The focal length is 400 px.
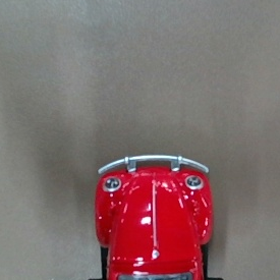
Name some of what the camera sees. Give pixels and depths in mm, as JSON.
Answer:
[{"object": "red toy car", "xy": [153, 279], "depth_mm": 129}]

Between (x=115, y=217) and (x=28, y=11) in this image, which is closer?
(x=115, y=217)

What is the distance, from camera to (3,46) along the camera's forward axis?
160 millimetres

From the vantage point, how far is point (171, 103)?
0.527 ft

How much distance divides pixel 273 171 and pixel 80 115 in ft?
0.27

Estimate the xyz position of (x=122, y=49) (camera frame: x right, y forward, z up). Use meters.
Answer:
(-0.006, 0.159, 0.036)

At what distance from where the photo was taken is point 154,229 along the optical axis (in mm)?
131

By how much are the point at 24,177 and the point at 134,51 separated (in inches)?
2.68

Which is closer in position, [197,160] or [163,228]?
[163,228]

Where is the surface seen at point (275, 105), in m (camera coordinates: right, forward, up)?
(0.056, 0.159, 0.014)

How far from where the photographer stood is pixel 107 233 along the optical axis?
0.466ft

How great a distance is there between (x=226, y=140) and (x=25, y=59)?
86 mm

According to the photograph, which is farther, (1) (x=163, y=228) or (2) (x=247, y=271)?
(2) (x=247, y=271)

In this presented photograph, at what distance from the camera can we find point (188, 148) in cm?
16.3

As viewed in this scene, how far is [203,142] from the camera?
0.532ft

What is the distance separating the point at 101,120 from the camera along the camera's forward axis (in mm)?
162

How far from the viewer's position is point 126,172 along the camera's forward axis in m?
0.14
